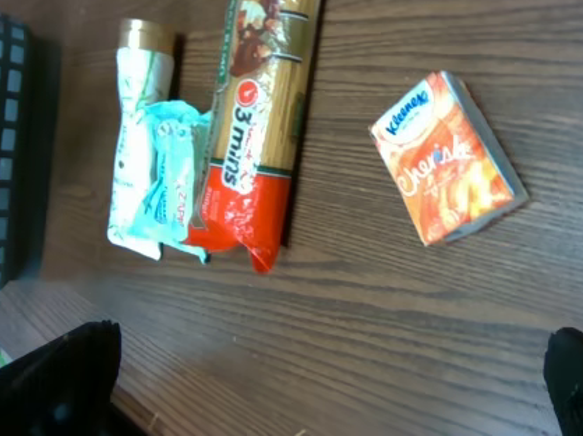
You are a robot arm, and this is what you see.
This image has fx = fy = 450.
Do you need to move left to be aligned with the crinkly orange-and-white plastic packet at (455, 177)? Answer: nope
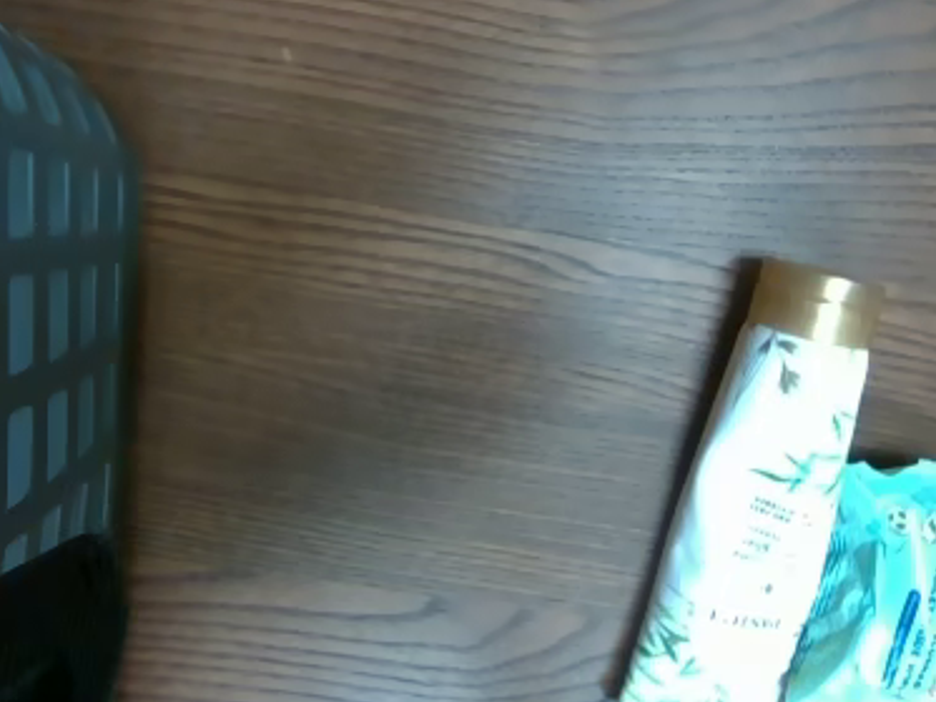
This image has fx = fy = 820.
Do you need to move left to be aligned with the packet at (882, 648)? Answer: nope
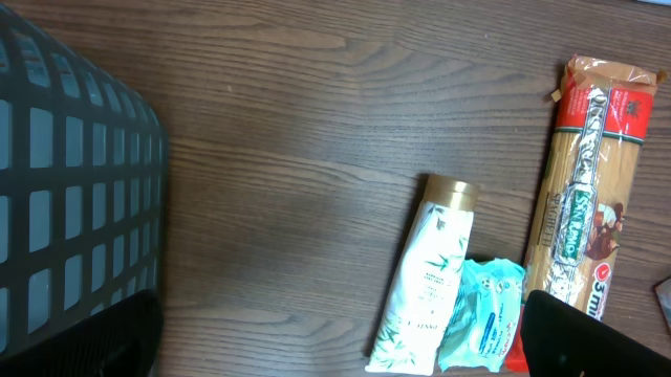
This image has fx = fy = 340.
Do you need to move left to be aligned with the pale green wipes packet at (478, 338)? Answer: nope
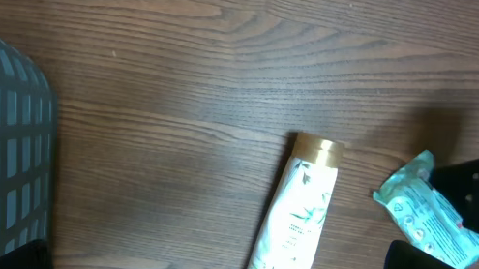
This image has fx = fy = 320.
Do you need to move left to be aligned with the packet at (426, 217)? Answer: nope
